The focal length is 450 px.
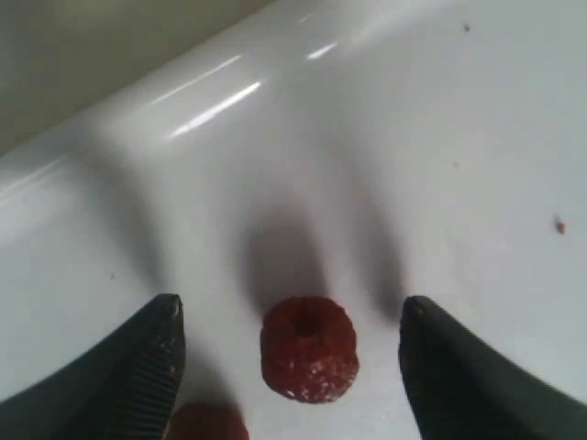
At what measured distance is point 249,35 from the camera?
0.374 ft

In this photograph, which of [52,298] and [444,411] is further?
[52,298]

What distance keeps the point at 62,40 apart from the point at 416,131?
0.325 feet

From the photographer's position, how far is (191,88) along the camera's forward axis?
0.393 ft

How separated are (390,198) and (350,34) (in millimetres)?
45

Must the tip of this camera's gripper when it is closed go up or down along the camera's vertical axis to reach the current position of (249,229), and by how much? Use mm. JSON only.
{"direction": "up", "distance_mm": 24}

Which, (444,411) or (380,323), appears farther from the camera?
(380,323)

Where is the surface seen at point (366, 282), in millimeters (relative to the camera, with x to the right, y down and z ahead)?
(21, 23, 131)

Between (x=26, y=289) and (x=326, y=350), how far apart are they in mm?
91

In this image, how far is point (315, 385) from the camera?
114mm

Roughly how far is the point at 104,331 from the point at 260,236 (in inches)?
2.20

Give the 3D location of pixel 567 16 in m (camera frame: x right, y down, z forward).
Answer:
(0.071, -0.048, 0.118)

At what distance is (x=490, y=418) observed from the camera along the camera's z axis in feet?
0.238

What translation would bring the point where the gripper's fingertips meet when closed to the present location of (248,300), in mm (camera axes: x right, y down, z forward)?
(-12, -3, 13)

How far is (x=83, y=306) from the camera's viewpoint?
0.135 meters

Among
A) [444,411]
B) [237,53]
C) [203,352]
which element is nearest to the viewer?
[444,411]

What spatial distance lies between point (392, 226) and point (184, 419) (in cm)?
8.1

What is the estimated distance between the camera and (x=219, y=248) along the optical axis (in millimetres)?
131

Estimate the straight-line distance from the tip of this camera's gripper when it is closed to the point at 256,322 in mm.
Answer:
18

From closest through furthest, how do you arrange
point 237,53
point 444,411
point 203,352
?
point 444,411
point 237,53
point 203,352

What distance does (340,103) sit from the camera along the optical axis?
0.403ft

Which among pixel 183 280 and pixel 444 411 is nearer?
pixel 444 411

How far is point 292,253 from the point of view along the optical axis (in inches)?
5.13

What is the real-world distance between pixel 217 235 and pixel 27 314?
0.063m

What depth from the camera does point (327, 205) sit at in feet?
0.419

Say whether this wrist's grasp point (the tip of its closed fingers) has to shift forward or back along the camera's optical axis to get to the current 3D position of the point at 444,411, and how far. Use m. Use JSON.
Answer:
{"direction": "back", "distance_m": 0.028}

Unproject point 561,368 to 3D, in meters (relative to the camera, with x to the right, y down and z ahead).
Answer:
(0.079, 0.049, 0.133)
